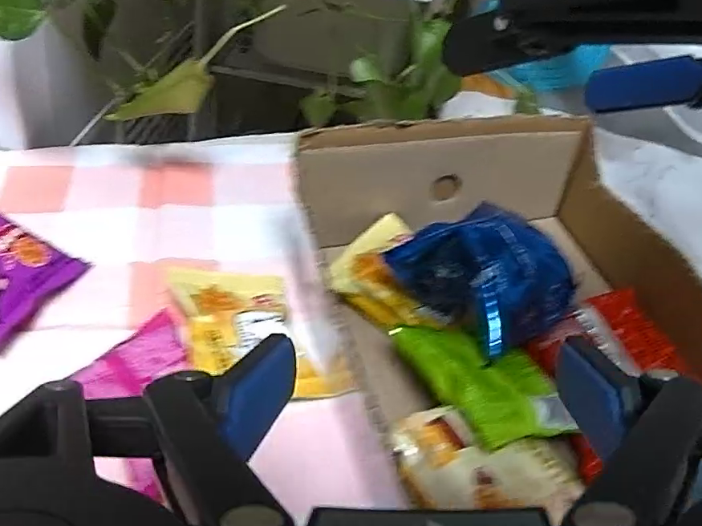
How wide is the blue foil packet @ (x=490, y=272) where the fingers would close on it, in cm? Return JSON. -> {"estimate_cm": 7}
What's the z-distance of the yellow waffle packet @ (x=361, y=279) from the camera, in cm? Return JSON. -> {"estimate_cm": 30}
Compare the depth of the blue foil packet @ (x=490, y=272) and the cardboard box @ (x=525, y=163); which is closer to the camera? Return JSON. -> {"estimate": "blue foil packet"}
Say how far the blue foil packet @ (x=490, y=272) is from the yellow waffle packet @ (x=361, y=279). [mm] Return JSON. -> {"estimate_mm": 69}
